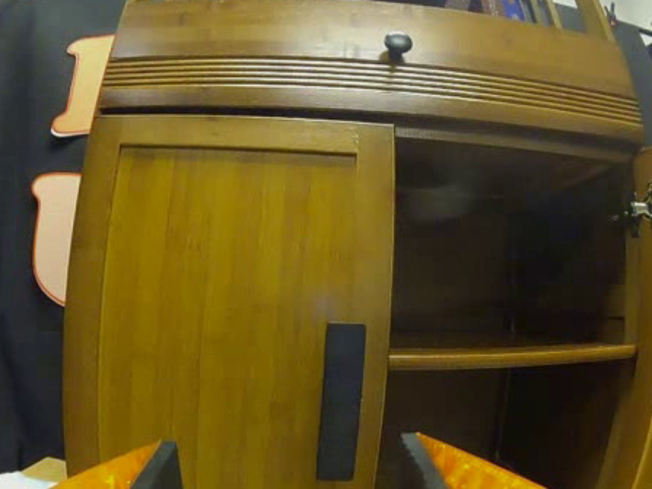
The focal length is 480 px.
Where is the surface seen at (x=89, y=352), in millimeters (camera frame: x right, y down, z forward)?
(-201, 107, 354)

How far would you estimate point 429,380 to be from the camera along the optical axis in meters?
0.743

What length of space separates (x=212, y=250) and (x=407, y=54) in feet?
0.920

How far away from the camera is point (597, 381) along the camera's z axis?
0.454 metres

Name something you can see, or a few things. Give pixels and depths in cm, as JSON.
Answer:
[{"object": "shoe cabinet", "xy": [366, 81], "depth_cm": 40.9}]

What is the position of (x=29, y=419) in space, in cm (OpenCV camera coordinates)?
(-70.5, 49.2, 89.0)

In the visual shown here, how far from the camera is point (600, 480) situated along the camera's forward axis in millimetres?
384

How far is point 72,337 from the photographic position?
13.89 inches

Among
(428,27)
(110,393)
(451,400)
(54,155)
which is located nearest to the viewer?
(110,393)

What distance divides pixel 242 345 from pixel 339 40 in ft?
1.098

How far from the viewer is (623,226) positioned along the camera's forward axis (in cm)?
43.1

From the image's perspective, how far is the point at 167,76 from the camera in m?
0.403

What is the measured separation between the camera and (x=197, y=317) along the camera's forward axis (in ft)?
1.222

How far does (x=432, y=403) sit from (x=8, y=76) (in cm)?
126.6

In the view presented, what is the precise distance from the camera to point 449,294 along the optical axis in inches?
29.55

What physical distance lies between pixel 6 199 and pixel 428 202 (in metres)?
0.907

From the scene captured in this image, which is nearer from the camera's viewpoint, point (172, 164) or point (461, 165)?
point (172, 164)

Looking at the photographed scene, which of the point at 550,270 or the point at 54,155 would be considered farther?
the point at 54,155
